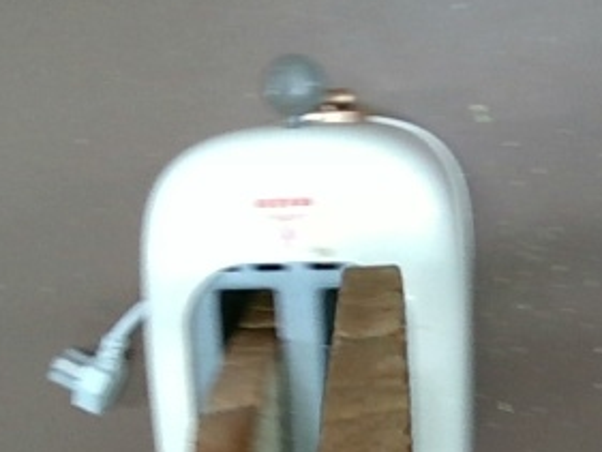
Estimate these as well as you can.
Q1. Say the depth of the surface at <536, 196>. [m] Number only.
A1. 0.462

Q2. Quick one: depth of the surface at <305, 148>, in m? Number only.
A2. 0.322

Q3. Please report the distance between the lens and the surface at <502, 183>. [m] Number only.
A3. 0.464

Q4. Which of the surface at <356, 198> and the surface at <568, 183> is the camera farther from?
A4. surface at <568, 183>

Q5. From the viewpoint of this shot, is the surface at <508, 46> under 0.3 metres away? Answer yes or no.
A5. No.

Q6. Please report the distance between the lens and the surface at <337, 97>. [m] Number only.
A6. 0.423

